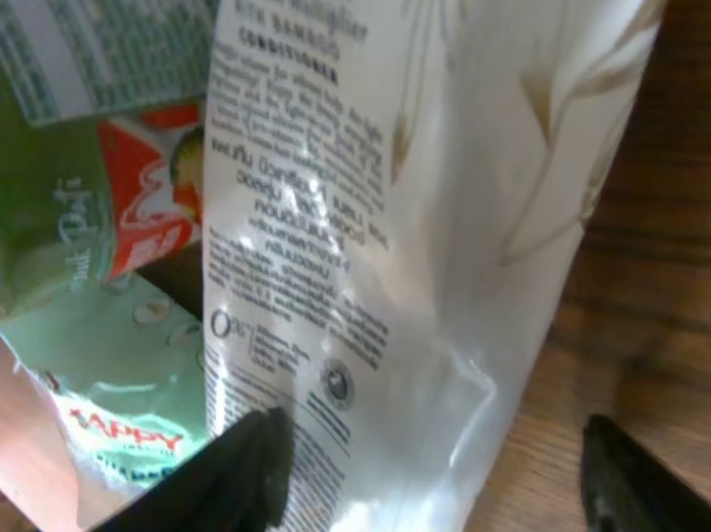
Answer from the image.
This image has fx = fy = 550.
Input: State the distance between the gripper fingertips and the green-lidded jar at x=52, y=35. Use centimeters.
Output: 8.3 cm
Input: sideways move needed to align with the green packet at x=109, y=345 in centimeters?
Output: 8.6 cm to the left
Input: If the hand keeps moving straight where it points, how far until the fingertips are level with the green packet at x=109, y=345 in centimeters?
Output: 5.0 cm
